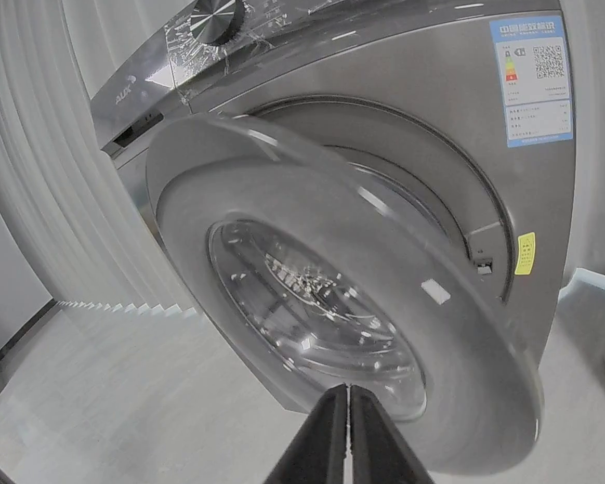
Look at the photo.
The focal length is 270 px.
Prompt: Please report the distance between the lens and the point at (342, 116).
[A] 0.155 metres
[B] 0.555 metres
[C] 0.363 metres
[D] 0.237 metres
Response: [D] 0.237 metres

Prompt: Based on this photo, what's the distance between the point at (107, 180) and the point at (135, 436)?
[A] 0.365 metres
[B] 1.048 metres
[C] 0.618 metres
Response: [B] 1.048 metres

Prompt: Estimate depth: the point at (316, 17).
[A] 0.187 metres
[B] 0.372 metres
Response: [A] 0.187 metres

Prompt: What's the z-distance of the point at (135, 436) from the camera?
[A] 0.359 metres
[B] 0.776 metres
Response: [B] 0.776 metres

